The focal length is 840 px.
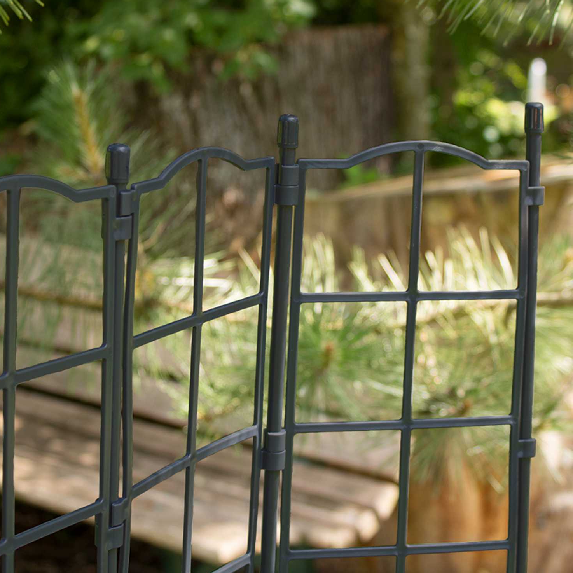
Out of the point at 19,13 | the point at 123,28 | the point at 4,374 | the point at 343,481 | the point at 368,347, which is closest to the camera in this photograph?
the point at 4,374

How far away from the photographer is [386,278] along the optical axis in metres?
2.53

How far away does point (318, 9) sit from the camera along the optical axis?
4118mm

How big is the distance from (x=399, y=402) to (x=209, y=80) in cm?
210

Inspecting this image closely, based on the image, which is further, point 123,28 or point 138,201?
point 123,28

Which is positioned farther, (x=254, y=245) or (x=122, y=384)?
(x=254, y=245)

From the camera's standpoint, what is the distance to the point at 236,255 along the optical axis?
12.7 ft

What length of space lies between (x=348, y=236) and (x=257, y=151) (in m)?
1.25

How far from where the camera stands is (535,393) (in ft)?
6.80

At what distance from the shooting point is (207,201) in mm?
3866

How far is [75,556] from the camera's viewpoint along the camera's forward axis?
9.43ft

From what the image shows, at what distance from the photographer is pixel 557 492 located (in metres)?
2.45

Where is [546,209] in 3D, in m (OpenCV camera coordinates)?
(0.72, -0.21, 2.34)

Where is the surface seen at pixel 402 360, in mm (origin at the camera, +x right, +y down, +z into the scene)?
(255, 163, 1852)

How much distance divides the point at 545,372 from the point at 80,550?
5.77 ft

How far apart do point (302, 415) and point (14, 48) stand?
2.58m

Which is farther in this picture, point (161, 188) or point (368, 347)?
point (368, 347)

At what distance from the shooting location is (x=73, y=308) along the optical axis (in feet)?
6.99

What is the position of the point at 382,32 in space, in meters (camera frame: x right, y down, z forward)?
(0.47, -1.24, 4.11)

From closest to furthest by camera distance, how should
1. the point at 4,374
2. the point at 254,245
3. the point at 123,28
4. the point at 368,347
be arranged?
the point at 4,374
the point at 368,347
the point at 123,28
the point at 254,245

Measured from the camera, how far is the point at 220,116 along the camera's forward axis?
3608 millimetres

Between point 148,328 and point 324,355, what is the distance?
0.52 m

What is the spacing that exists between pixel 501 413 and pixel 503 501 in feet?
2.30
